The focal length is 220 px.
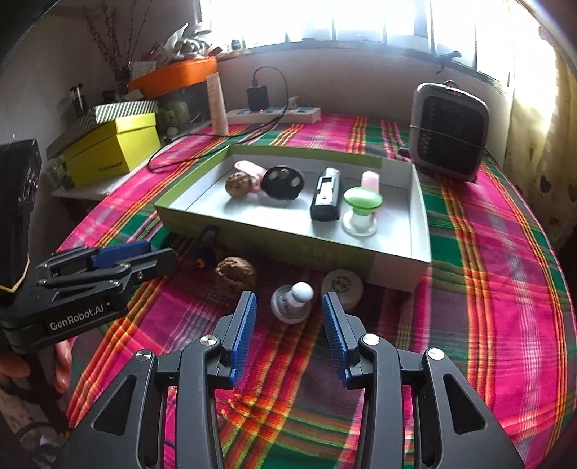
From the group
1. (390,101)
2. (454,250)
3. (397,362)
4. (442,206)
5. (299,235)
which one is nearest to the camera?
(397,362)

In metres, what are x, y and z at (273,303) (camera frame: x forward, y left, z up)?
(0.134, 0.008, -0.038)

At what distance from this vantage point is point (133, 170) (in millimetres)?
387

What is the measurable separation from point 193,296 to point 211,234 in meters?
0.051

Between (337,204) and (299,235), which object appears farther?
(337,204)

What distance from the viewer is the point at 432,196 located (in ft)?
0.741

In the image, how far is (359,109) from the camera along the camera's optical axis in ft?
1.681

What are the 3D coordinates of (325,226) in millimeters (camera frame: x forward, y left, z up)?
(199, -36, 15)

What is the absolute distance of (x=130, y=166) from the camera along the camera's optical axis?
1.239ft

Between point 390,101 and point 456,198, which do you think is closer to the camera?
point 456,198

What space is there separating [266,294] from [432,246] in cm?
15.2

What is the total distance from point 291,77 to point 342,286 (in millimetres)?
624

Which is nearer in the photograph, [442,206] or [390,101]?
[442,206]

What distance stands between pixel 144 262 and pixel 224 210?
11.3cm

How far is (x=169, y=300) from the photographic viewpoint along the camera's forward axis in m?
0.157

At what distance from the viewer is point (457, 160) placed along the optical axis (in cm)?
22.5

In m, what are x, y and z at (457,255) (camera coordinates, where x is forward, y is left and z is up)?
(0.160, -0.158, -0.013)

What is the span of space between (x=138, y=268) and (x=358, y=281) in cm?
14.5

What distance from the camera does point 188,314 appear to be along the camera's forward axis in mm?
148

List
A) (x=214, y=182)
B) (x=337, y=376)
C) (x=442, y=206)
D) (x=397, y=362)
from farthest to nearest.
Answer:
1. (x=214, y=182)
2. (x=442, y=206)
3. (x=337, y=376)
4. (x=397, y=362)

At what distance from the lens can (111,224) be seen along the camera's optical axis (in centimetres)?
24.6

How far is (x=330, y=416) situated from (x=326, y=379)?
0.024 metres

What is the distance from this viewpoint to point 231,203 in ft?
0.780
